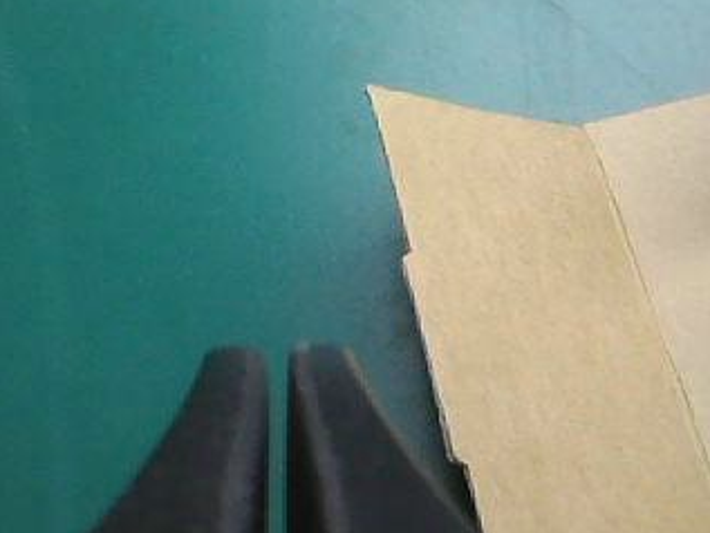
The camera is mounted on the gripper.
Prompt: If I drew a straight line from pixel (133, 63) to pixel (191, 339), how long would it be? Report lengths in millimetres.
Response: 108

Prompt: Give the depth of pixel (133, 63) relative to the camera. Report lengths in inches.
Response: 15.5

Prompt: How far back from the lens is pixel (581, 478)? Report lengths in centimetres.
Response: 31.0

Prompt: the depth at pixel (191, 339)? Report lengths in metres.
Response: 0.357

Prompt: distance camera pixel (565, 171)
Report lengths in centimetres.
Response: 34.2

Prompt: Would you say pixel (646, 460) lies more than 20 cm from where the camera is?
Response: yes

